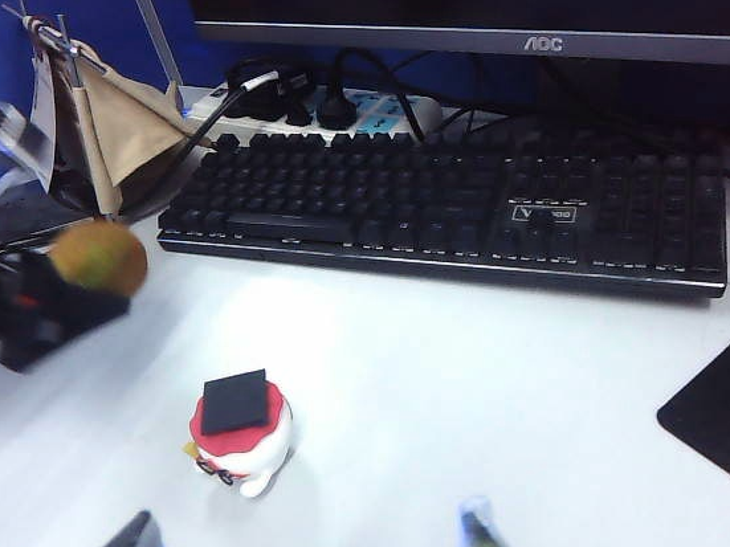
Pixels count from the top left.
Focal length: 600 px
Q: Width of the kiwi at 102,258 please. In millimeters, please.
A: 55mm.
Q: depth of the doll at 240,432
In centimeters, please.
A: 31.8cm.
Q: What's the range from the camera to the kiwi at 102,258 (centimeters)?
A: 35.6cm.
